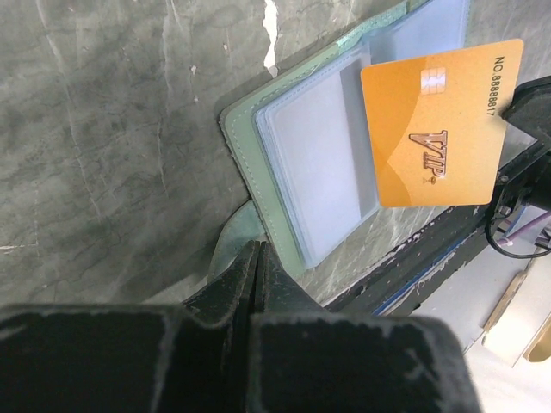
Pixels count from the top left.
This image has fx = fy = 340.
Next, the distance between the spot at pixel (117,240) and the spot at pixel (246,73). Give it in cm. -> ~7.4 cm
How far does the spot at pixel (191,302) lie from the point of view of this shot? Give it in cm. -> Looks like 8.0 cm.
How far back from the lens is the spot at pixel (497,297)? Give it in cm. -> The depth is 69.6 cm.
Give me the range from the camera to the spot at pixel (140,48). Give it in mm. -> Its depth is about 95 mm.
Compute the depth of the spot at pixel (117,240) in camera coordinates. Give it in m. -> I'd say 0.116 m.
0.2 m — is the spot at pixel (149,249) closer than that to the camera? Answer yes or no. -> Yes
